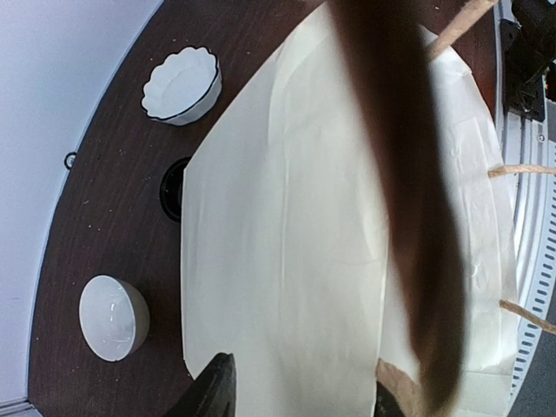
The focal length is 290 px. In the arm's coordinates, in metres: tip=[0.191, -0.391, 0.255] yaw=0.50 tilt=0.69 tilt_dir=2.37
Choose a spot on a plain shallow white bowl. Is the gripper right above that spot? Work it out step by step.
Plain shallow white bowl: at (115, 319)
Where the gripper would land: (338, 310)
Error right in the image: about -0.314 m
Error up in the image: about -0.032 m
Image right, in the arm's axes = (cos(yaw), sin(yaw)) = (cos(0.50), sin(0.50)) = (0.878, 0.479)
Image up, in the arm's axes = (-sin(yaw), cos(yaw)) = (-0.479, 0.878)
Move = error right * image right + error up * image up = -0.314 * (0.878, 0.479) + (-0.032) * (-0.479, 0.878) = (-0.260, -0.179) m
Target = tip + move = (0.191, -0.391) + (-0.260, -0.179) = (-0.069, -0.570) m
Length of the move = sqrt((-0.260)^2 + (-0.179)^2) = 0.316 m
Lined up (within 0.02 m)? 0.316 >= 0.02, so no
